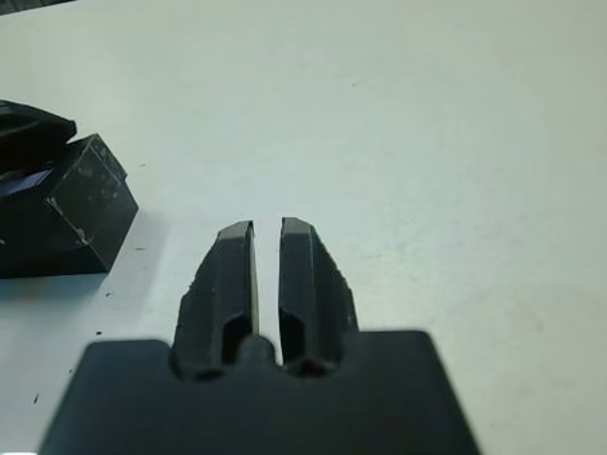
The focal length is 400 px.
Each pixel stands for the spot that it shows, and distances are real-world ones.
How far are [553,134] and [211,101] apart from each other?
0.725 ft

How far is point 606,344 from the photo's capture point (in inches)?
5.35

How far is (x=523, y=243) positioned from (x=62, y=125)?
20.7cm

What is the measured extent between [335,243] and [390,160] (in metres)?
0.067

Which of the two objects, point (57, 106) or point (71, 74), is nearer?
point (57, 106)

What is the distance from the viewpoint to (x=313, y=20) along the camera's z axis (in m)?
0.399

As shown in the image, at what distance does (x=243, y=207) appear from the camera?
8.14 inches

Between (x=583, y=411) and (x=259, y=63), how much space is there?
316 millimetres

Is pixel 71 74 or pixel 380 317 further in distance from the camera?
pixel 71 74

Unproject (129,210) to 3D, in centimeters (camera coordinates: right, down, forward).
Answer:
(-9.3, -0.9, 20.8)

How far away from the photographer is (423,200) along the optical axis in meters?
0.195

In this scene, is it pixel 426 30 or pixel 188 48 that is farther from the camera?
pixel 188 48

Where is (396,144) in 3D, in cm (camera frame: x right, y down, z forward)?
(5.2, -4.7, 23.2)

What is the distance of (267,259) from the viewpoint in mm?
172

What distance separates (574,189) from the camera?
190 millimetres

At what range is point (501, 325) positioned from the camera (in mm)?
144

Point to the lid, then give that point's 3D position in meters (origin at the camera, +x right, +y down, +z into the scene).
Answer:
(27, 218), at (-0.118, -0.004, 0.162)

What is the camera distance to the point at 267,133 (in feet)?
0.845
